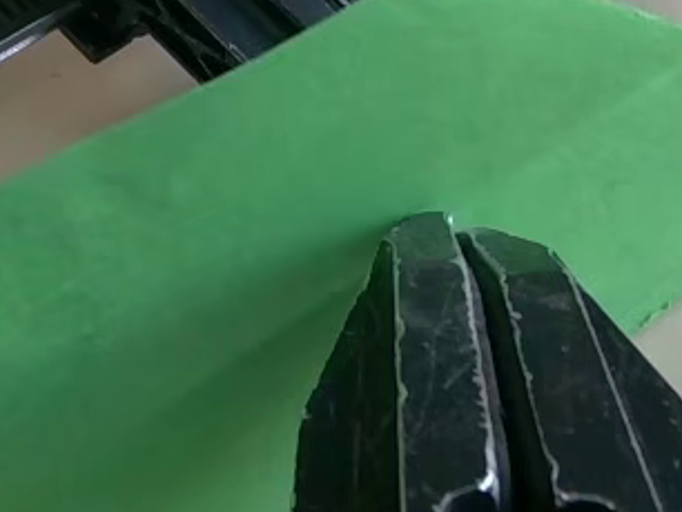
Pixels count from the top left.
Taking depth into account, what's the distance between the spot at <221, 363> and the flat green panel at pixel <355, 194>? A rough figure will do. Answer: roughly 1 inch
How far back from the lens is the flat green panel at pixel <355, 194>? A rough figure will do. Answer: It's roughly 4 inches from the lens.
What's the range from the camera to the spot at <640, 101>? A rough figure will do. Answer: It's roughly 4 inches from the lens.
